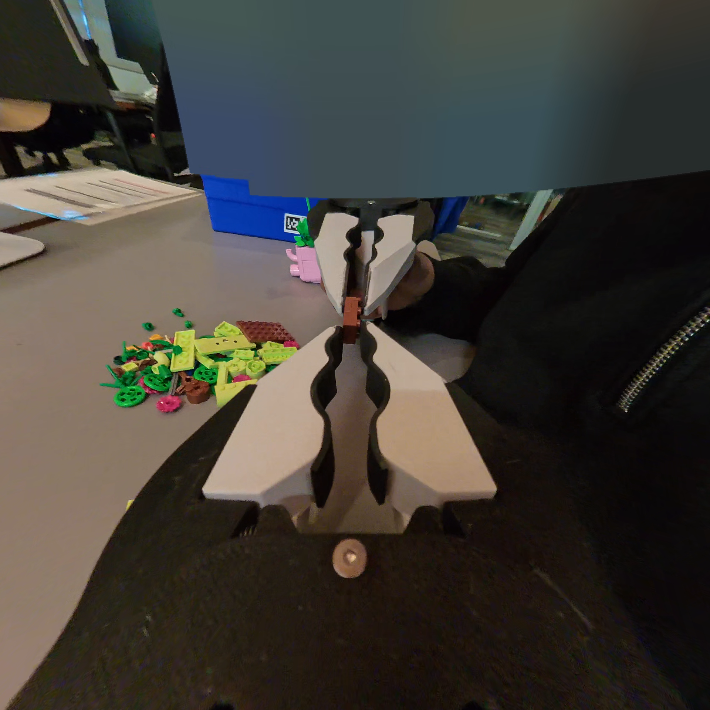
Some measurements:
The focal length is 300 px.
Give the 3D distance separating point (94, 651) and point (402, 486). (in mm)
It's about 56 mm.
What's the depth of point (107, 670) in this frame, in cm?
3.9 cm from the camera.
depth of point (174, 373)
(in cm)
Approximately 23.1 cm.
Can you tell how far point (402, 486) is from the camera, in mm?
I'd say 68 mm.
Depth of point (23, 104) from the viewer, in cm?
The camera is 28.0 cm from point (23, 104).
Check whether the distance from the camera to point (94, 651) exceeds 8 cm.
Nope.
